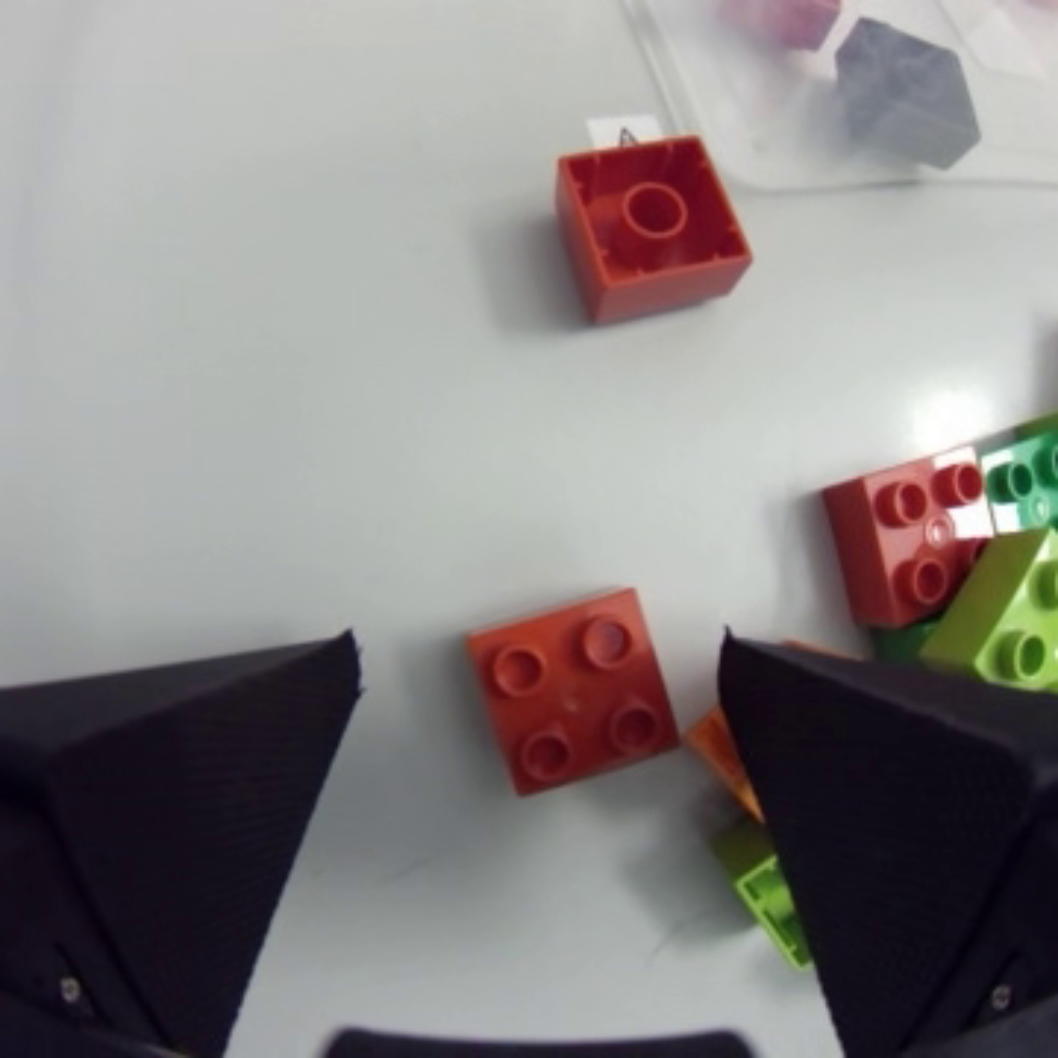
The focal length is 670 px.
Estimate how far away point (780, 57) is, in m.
0.155
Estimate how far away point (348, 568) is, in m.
0.133
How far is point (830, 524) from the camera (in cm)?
13.6
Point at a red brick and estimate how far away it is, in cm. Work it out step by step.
Location: (571, 692)
Edge pixels: (489, 717), (655, 667)
Size in the image = √((655 - 489)² + (717 - 667)²) = 173 px
True size ≈ 3.0 cm
Depth = focal length × true size / size in the image = 670 × 3.0 / 173 = 11.6 cm
